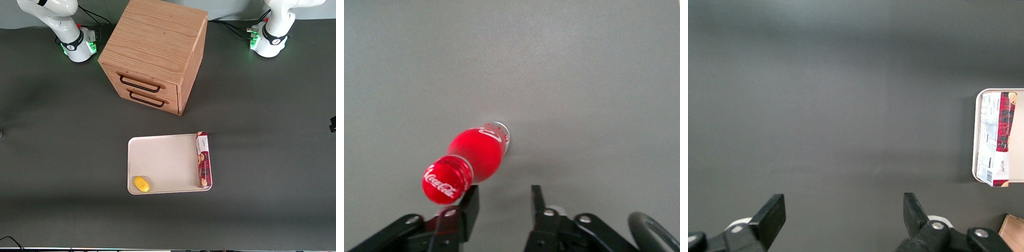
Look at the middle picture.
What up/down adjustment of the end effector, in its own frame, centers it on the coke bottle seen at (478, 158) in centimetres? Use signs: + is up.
3.0
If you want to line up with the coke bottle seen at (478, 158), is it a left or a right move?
left
